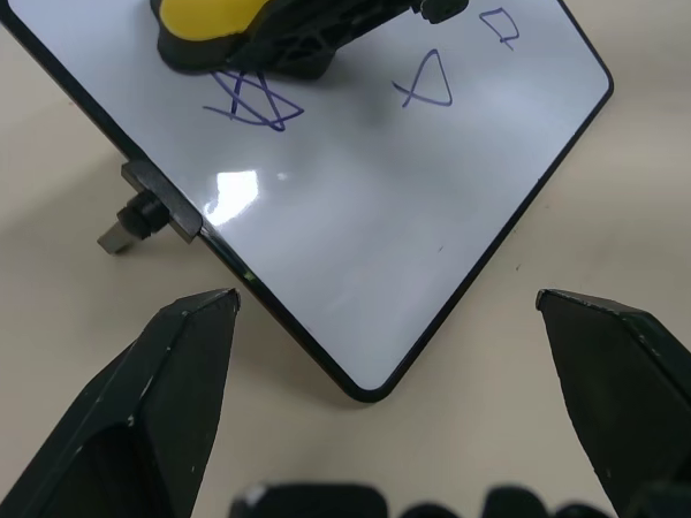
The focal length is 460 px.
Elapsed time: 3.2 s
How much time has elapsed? 3.2 seconds have elapsed.
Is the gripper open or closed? The gripper is open.
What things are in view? Whiteboard with drawings, black and yellow tool, clamp, gripper fingers, table
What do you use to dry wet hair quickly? A hair dryer
What depth does the camera see the triangle at (426, 81) at? About 227mm
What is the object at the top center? A black and yellow tool
How far is the point at (500, 24) beyond the star scribble at (252, 103) as seen from the camera? About 78mm
